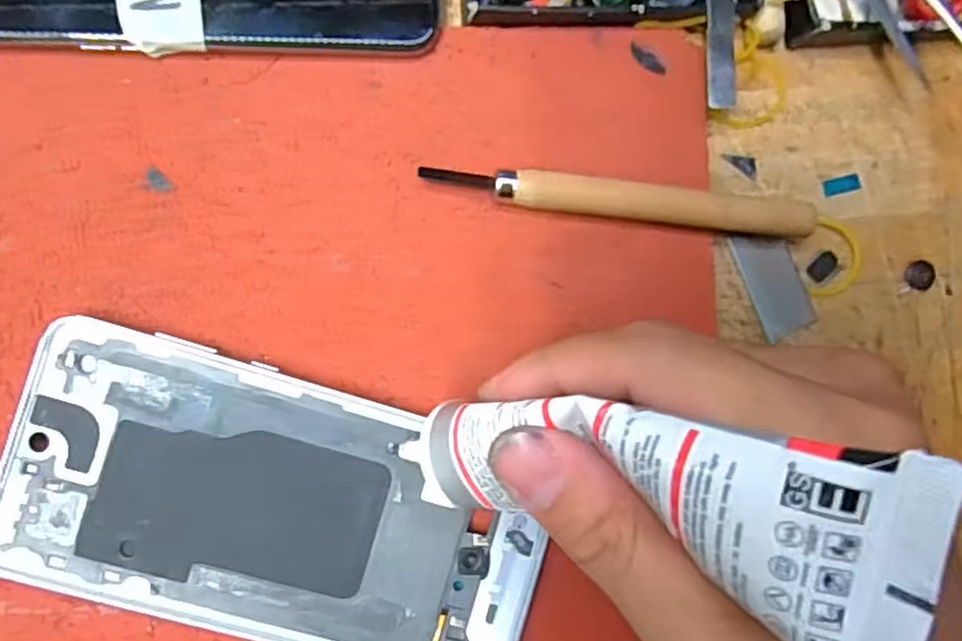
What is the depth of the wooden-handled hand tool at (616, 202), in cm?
22.2
